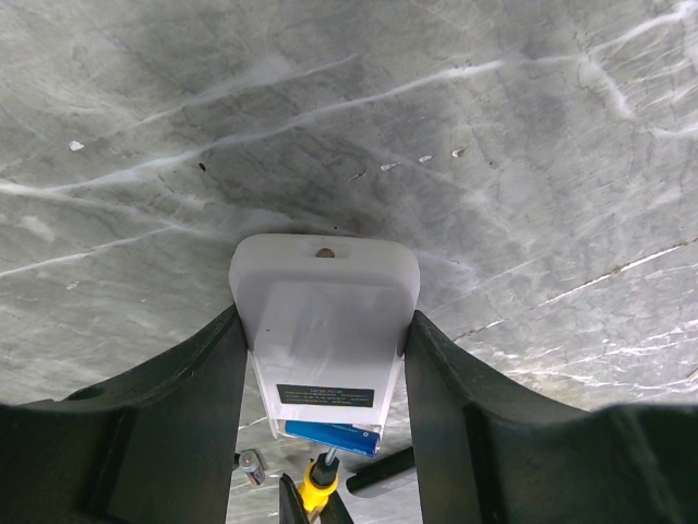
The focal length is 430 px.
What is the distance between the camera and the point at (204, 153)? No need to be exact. Depth: 10 cm.
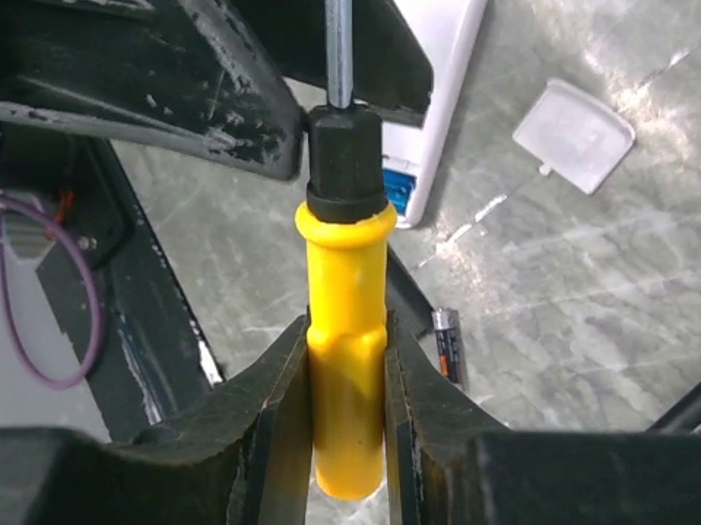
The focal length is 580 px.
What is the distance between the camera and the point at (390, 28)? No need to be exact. Depth: 14 cm.
